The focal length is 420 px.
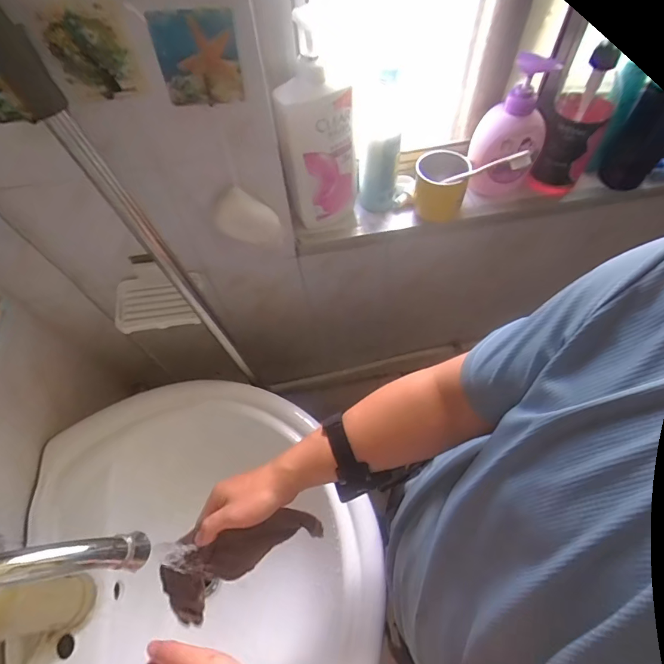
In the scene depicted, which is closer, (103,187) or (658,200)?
(103,187)

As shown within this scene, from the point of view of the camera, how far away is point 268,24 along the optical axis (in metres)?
0.473

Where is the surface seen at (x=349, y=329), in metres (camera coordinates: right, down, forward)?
(0.037, -0.006, 0.916)

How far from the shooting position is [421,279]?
2.578 ft

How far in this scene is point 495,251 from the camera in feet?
2.420

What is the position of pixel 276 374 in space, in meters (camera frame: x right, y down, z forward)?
(-0.134, 0.103, 1.004)

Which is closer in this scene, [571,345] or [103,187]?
[571,345]

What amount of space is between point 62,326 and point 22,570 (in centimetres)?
58.4

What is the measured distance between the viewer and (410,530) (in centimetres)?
46.6

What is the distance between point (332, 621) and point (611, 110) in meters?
0.812

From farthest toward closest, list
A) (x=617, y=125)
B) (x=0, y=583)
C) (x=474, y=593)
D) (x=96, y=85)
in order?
(x=617, y=125) → (x=96, y=85) → (x=474, y=593) → (x=0, y=583)

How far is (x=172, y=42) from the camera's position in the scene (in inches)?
15.57

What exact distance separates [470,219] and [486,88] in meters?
0.209

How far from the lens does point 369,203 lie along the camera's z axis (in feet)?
2.223

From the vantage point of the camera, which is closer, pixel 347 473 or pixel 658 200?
pixel 347 473

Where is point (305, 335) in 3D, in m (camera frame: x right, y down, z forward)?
(-0.058, 0.007, 0.910)

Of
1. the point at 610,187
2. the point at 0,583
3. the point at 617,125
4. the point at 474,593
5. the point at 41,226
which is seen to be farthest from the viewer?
the point at 610,187

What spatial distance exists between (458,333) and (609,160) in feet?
1.522

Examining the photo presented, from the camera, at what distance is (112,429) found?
631 mm

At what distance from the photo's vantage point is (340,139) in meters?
0.561

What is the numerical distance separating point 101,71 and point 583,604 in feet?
1.870

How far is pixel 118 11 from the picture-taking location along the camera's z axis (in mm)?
368

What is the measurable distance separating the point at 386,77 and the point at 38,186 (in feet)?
3.046
